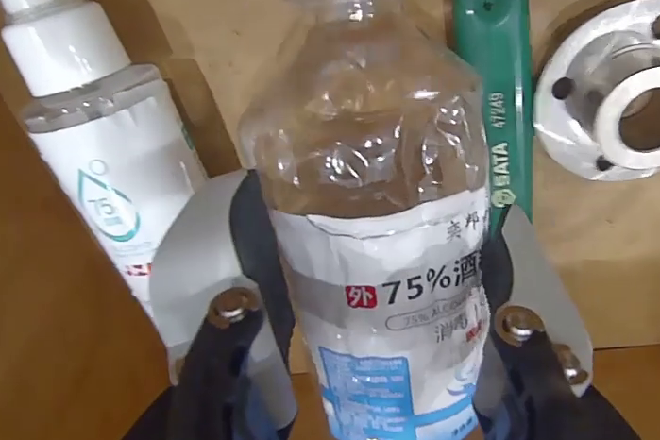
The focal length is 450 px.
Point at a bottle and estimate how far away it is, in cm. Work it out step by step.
Position in the image: (104, 123)
Edge pixels: (27, 131), (131, 63)
Size in the image = √((131 − 27)² + (131 − 63)²) = 124 px
Actual size ≈ 3.3 cm
Depth = focal length × actual size / size in the image = 450 × 3.3 / 124 = 12.0 cm
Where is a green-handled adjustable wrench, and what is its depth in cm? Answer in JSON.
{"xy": [490, 5], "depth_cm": 12.2}
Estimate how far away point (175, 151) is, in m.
0.134
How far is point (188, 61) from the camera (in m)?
0.145
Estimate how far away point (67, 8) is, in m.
0.112
